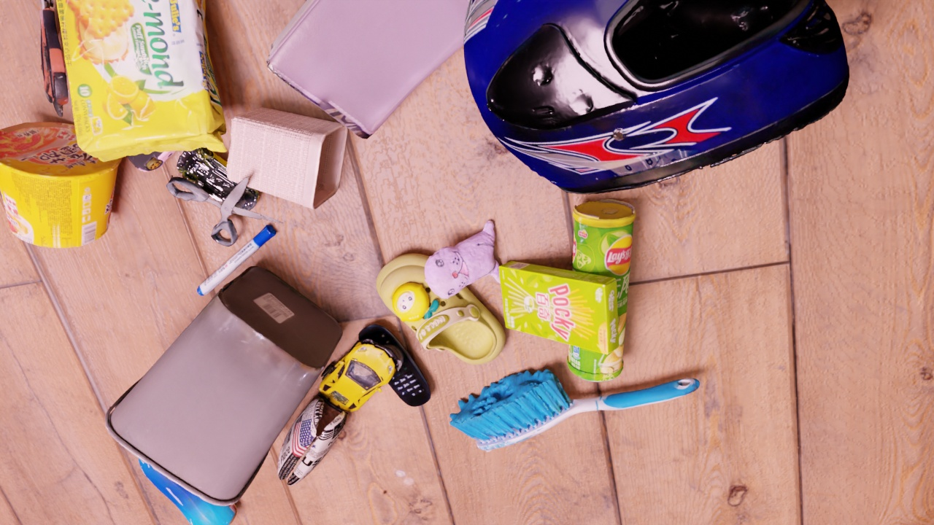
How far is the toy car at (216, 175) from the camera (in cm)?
83.2
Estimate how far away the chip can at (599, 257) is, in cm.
81.1
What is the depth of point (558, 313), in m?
0.784
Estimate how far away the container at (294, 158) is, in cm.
78.2
